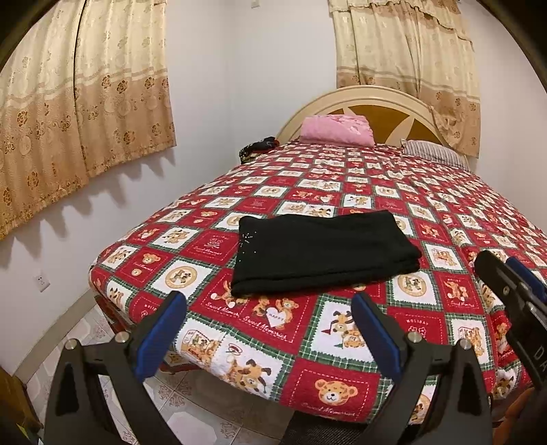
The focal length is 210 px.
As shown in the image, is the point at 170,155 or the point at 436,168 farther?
the point at 170,155

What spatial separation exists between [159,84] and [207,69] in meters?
0.73

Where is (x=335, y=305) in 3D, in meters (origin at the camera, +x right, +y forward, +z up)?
(0.092, 0.258, -0.094)

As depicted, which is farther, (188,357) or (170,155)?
(170,155)

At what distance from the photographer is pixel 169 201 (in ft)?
4.94

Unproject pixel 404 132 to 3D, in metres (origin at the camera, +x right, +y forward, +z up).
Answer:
(1.261, 1.451, 0.927)

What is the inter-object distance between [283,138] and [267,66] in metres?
0.84

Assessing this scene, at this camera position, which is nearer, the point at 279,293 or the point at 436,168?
the point at 279,293

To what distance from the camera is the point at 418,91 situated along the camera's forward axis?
1.21 meters

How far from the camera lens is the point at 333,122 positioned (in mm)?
1413

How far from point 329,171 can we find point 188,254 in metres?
0.67

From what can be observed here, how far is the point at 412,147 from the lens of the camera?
4.193ft

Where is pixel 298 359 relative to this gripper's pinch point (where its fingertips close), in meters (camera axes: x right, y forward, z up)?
(0.035, 0.067, -0.101)

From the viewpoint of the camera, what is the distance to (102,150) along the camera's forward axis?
0.81 m

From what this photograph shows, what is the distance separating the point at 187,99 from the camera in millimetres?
1407

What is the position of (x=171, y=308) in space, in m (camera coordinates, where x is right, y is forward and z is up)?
(-0.047, 0.091, -0.037)

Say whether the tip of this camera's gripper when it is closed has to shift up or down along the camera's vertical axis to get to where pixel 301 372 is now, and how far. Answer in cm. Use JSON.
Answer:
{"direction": "down", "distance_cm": 11.0}

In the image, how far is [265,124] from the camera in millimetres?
1982

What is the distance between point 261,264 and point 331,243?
116 mm

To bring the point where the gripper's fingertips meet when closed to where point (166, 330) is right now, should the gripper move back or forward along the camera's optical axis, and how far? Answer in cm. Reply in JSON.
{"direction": "back", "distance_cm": 4.8}

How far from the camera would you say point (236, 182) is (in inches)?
28.83

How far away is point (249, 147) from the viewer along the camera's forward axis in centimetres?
174.3

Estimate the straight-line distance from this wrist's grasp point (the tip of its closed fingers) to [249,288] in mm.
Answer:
149

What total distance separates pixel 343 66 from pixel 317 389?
7.195 feet

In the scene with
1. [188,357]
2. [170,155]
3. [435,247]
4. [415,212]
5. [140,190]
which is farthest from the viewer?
[170,155]

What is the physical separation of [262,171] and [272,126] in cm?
142.9

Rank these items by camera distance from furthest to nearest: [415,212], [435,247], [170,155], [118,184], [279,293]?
[170,155] → [118,184] → [415,212] → [435,247] → [279,293]
